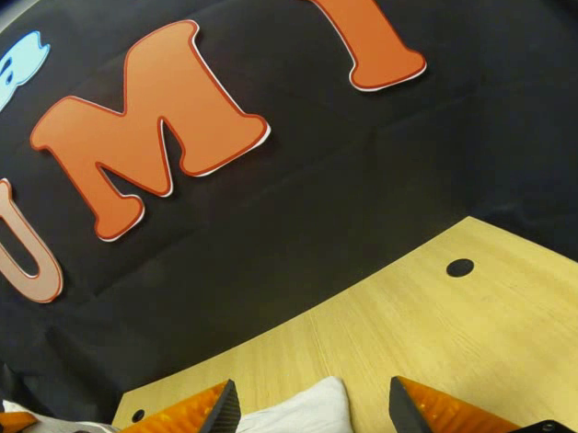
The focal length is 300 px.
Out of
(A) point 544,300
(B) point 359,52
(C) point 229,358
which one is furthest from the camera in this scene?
(C) point 229,358

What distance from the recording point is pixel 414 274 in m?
0.503

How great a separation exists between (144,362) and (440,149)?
0.878 m

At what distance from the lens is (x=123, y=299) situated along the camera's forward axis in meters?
0.557

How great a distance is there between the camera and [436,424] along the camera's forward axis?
74mm

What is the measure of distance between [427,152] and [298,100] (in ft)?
0.784

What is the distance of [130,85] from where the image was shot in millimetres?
381

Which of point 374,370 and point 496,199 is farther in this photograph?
point 496,199

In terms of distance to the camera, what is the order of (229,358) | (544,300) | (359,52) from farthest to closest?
(229,358), (359,52), (544,300)

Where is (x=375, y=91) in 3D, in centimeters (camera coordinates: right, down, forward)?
(13.0, -23.1, 43.3)

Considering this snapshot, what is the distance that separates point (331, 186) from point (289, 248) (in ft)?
0.480

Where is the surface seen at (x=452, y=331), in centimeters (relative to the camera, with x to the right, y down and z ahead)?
(21.8, 16.1, 33.1)

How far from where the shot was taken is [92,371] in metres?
0.635

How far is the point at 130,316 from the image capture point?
1.899 feet

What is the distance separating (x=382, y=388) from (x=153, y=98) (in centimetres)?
56.1

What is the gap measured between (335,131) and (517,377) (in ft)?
1.464

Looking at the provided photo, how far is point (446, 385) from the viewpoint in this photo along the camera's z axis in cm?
25.7

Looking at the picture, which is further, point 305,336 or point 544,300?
point 305,336

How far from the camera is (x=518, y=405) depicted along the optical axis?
170 mm

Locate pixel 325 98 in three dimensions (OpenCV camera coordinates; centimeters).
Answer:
(5.3, -20.7, 43.2)

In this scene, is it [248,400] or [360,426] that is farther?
[248,400]

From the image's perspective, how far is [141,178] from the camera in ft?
1.488

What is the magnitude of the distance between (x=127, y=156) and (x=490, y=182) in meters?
0.660
